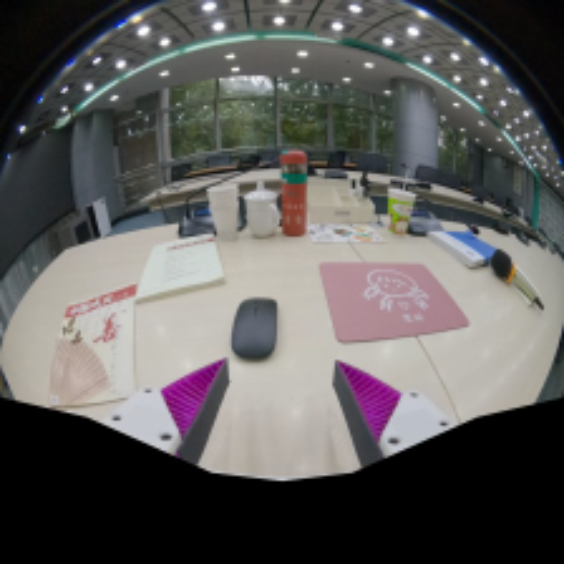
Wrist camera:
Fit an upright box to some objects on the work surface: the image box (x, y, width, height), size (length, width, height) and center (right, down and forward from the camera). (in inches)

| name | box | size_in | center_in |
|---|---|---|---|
| black computer mouse | [232, 297, 45, 63] | [3.6, 2.2, 0.9] | [-1.4, 2.4, 11.4] |

